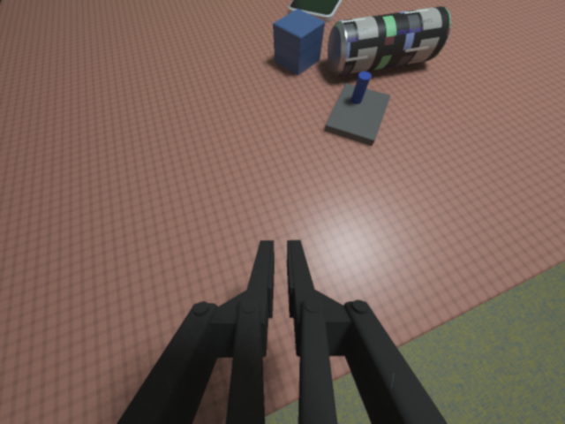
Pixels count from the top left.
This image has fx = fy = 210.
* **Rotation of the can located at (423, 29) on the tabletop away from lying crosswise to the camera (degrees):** 13°
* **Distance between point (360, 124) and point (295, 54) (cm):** 12.2 centimetres
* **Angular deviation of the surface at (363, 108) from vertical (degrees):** 89°
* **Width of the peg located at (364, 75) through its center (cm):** 1.3 centimetres
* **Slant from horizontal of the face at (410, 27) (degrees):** 37°
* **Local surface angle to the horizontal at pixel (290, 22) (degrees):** 0°
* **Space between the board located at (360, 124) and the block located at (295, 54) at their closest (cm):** 5.9 centimetres
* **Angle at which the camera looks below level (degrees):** 67°
